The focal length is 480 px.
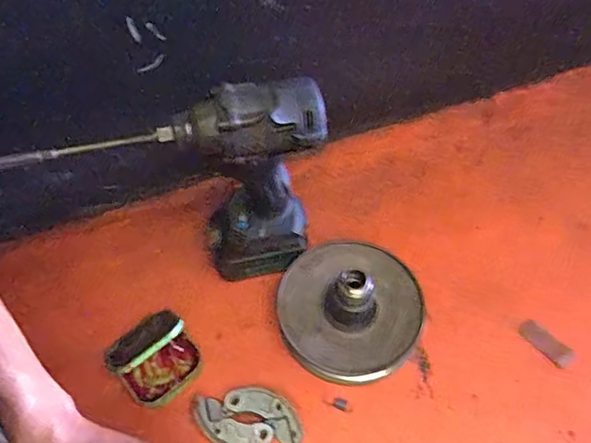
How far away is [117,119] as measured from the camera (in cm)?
53.7

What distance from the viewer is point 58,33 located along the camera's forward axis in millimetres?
486

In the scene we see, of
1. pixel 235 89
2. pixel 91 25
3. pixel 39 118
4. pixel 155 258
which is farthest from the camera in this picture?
pixel 155 258

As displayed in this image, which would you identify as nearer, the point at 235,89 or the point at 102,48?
the point at 235,89

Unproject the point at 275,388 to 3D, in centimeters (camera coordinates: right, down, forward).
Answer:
(-2.1, 17.9, 51.2)

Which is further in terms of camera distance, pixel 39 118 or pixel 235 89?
pixel 39 118

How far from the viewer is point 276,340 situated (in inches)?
21.20

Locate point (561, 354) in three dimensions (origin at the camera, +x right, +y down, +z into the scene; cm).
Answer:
(29.7, 14.8, 53.1)

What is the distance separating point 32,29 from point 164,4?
148 millimetres

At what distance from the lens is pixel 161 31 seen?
0.477 m

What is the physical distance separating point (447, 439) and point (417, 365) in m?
0.077

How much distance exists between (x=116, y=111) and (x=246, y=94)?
0.200m

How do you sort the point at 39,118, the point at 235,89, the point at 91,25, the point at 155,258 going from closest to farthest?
the point at 235,89, the point at 91,25, the point at 39,118, the point at 155,258

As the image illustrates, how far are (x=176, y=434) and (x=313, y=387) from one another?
0.149 metres

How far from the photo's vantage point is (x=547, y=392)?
0.509 metres

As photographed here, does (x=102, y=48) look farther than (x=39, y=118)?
No

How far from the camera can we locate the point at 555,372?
1.714 ft

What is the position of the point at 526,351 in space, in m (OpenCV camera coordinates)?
(0.260, 0.147, 0.537)

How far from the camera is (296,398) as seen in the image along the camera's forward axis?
50.5cm

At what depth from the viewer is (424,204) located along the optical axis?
65.2 centimetres

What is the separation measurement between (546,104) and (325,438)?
0.649m

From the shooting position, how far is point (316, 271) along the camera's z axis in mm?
562

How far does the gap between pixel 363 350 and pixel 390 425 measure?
0.078m
